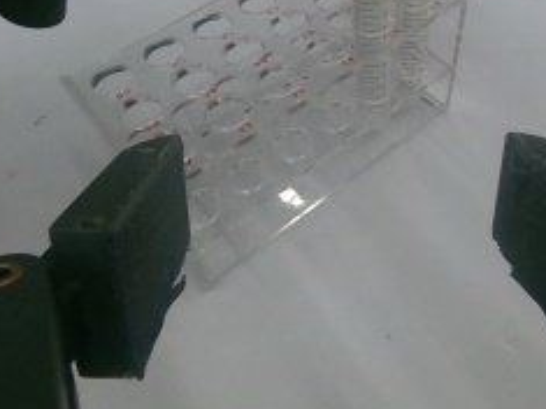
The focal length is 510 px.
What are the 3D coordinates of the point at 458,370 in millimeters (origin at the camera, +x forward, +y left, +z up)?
(186, -69, -61)

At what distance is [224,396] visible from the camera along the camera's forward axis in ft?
0.643

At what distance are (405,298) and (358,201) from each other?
5.2 centimetres

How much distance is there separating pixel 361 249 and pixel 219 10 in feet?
0.404

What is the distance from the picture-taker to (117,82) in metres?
0.206

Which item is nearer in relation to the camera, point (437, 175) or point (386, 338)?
point (386, 338)

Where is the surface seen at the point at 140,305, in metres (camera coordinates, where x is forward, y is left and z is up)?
(0.080, 0.020, -0.015)

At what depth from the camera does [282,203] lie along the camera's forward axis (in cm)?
23.5

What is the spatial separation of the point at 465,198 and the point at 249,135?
0.359 ft

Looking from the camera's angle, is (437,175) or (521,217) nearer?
(521,217)

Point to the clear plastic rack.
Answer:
(279,145)

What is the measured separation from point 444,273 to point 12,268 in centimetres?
17.4

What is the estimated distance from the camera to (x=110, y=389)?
0.673 ft

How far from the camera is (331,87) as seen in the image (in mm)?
189

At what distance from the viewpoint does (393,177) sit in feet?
0.785

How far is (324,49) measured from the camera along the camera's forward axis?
0.197 metres

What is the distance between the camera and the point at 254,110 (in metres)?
0.185

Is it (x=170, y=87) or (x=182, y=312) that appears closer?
(x=170, y=87)
